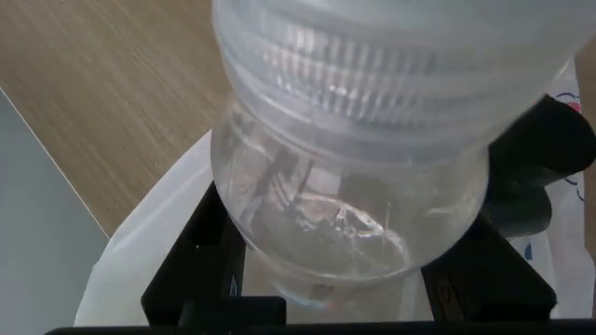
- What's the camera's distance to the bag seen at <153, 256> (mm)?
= 162
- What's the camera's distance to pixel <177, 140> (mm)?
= 215
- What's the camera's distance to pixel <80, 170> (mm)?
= 205
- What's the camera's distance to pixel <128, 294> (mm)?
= 151
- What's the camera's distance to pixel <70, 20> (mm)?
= 256
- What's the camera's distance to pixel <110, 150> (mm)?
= 211
